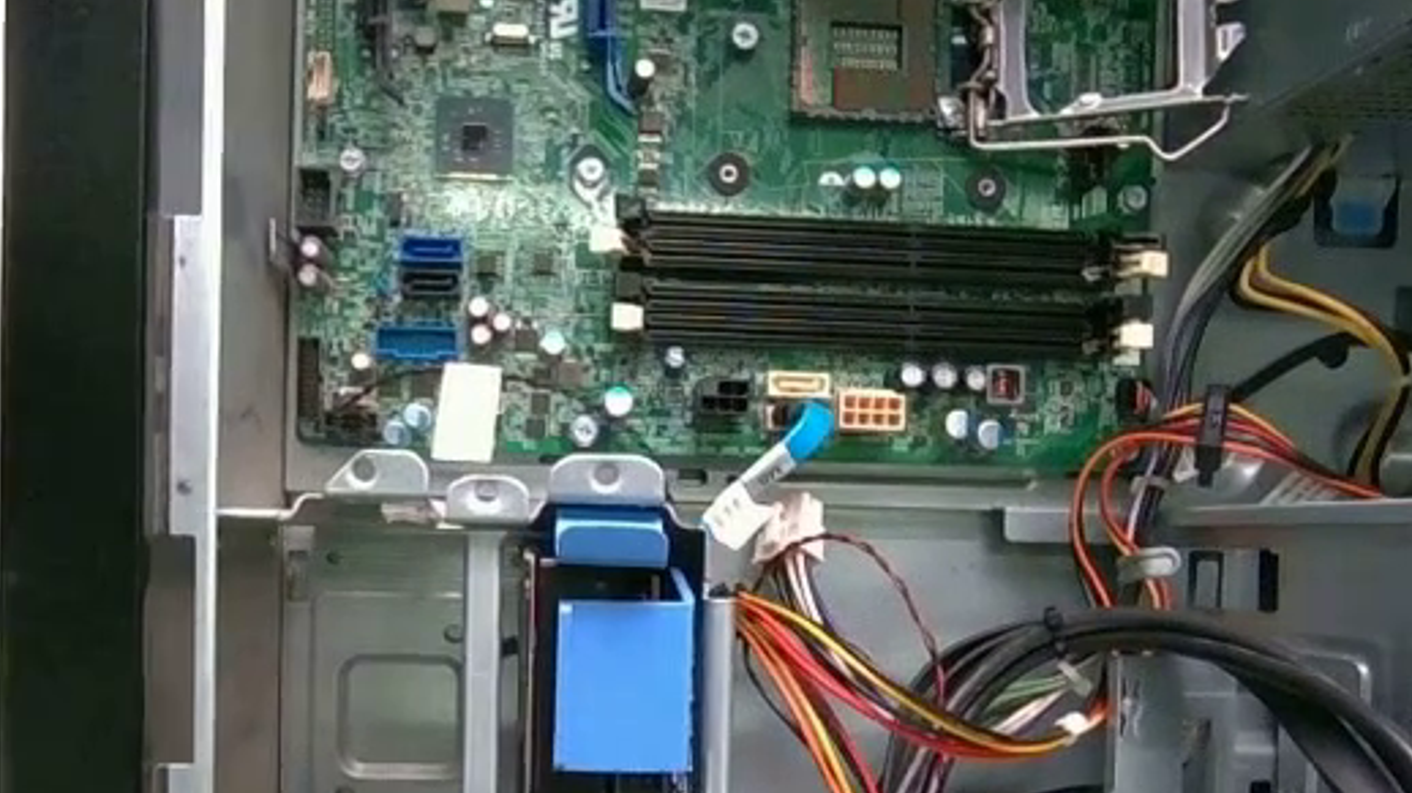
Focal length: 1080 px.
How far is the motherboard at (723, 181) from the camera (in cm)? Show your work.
Actual size: about 24.6 cm
Edges: (295, 181), (1151, 181)
Apparent size = 1151 - 295 = 856 px
Distance from the camera = focal length * actual size / apparent size = 1080 * 24.6 / 856 = 31.0 cm
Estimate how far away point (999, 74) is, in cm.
30.4
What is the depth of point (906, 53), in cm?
30.8
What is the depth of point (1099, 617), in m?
0.270
